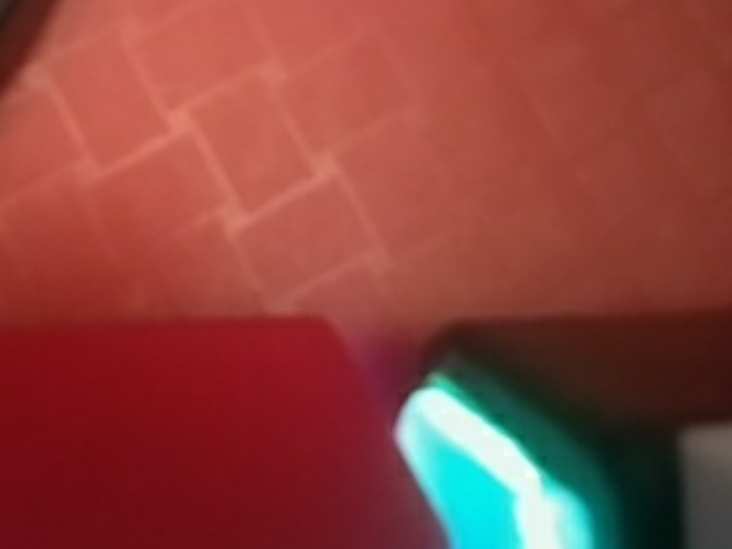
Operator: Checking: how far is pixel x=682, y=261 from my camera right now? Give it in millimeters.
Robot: 94
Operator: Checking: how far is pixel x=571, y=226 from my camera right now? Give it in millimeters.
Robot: 91
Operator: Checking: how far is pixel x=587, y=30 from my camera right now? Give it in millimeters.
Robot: 91
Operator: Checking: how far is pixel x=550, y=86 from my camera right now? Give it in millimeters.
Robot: 90
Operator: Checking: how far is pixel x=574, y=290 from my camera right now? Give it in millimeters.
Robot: 92
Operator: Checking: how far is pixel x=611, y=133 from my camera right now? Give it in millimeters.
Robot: 92
